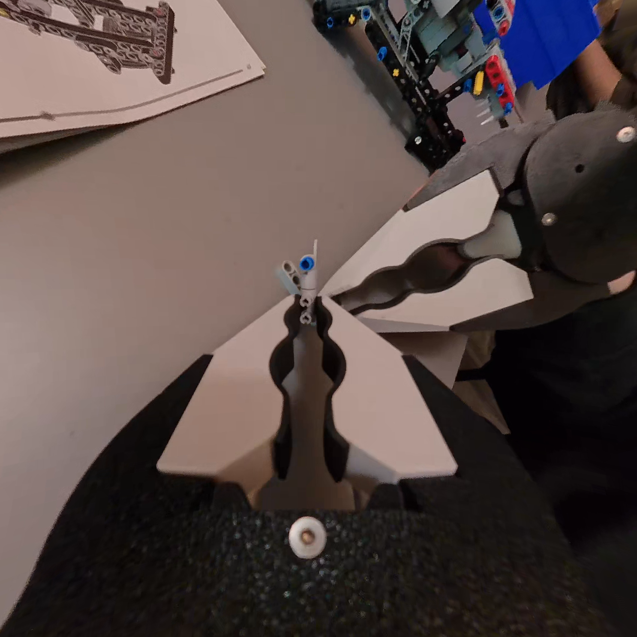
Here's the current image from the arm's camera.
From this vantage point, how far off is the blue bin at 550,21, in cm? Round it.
42
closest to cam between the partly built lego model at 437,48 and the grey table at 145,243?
grey table
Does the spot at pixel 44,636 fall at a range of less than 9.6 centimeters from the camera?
Yes
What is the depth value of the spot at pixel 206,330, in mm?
134
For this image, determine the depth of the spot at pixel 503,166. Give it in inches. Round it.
6
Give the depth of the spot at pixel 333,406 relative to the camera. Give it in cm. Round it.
8
